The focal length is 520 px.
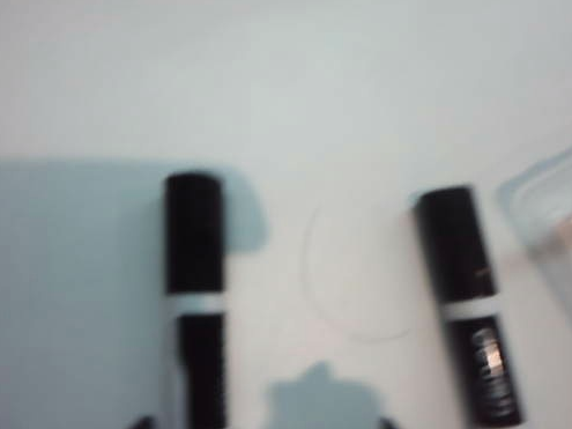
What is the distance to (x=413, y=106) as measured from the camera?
0.157m

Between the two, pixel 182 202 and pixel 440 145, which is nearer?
pixel 182 202

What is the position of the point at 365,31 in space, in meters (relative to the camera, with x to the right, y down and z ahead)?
(0.024, -0.055, 0.160)

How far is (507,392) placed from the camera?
0.421ft

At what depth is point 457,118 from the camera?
157 millimetres

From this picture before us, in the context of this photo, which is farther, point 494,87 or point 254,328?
point 494,87

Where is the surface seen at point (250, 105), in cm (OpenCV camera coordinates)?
(-1.0, -3.1, 15.2)

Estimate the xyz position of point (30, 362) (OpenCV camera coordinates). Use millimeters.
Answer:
(-63, 37, 134)

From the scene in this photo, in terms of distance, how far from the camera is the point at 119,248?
141 mm

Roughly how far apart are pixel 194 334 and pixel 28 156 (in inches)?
2.59

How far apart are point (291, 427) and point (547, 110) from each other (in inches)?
4.78

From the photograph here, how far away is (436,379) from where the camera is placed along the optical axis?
14.2 cm

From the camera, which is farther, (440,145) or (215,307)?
(440,145)

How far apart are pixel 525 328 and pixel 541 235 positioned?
0.028m

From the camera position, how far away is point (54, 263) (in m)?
0.139

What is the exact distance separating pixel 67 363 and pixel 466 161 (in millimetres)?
123

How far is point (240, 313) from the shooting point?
0.461 ft

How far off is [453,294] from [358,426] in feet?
0.142

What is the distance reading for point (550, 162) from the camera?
0.157 metres

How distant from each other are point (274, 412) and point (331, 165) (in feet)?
0.227

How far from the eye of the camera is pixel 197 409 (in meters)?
0.123
